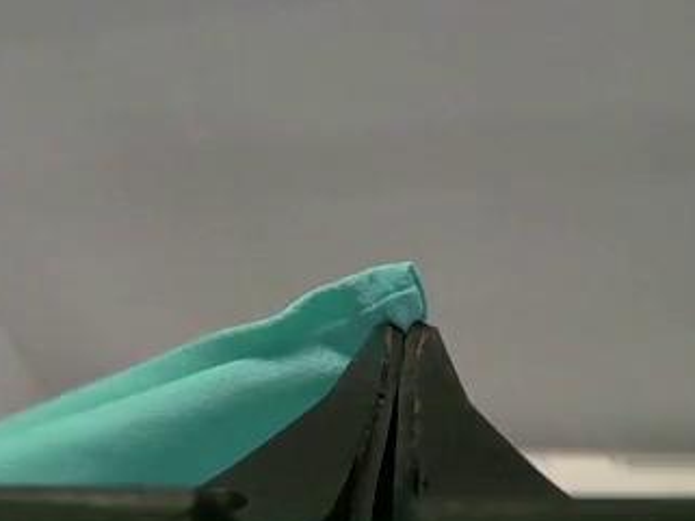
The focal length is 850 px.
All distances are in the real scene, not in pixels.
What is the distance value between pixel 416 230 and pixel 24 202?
1.457 feet

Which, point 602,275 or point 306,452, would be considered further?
point 602,275

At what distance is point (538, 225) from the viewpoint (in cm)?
75.9

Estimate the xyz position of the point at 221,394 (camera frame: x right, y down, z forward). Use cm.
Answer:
(-2.3, 2.5, 15.9)

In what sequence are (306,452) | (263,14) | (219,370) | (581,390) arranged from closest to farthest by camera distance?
(306,452), (219,370), (263,14), (581,390)

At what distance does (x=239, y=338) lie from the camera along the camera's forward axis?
0.517 feet

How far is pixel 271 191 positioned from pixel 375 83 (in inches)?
6.64

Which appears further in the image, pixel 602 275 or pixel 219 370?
pixel 602 275

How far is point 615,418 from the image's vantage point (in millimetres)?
864

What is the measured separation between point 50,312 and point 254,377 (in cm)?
96.9

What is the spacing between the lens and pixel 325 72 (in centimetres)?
73.9

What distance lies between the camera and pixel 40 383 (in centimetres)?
116.6

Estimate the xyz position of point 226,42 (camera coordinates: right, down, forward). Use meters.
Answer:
(-0.104, -0.191, 0.754)

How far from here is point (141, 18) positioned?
76.8cm

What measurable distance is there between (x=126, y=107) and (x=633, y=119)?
472 mm

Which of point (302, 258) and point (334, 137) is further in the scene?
point (302, 258)

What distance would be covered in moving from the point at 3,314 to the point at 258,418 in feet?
3.37

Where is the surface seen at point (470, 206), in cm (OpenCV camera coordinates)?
(11.4, -4.9, 77.1)

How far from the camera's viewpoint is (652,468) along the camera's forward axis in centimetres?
81.0

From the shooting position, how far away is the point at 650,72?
2.104 feet

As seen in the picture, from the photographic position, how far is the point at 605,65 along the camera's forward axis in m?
0.65

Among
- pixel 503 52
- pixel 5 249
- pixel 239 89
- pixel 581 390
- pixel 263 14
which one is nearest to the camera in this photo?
pixel 503 52

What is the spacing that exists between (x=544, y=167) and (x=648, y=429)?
1.074 feet
